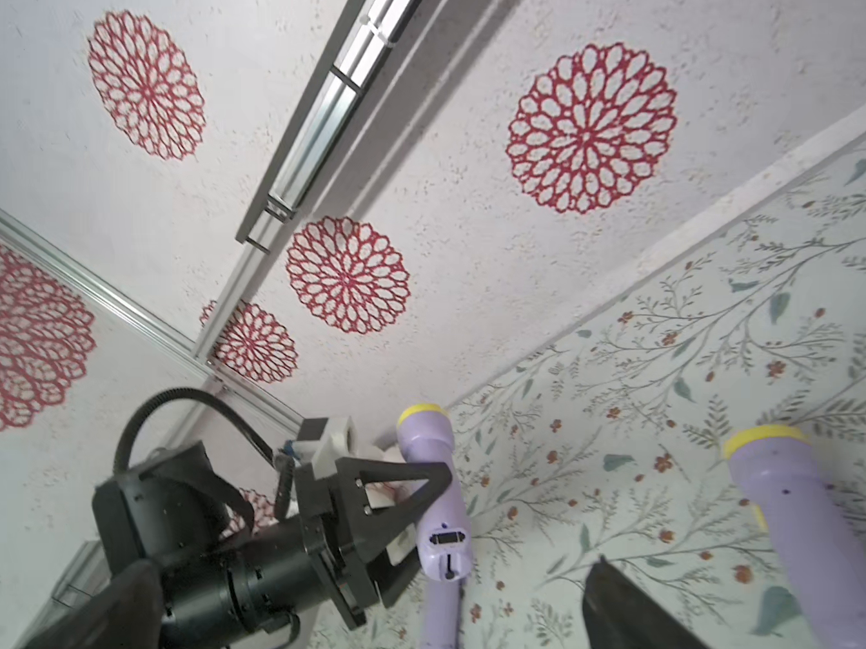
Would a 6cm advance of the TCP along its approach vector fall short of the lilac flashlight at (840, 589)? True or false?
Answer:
true
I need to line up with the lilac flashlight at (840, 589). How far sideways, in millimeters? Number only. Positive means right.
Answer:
238
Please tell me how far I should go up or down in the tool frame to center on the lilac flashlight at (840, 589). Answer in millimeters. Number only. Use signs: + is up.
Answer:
-116
